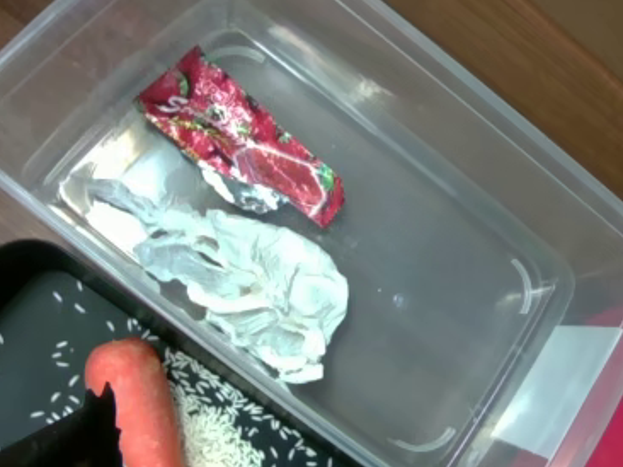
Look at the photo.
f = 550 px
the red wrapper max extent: 5.4 inches
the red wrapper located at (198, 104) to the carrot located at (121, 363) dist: 6.3 inches
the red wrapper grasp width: 1.9 inches
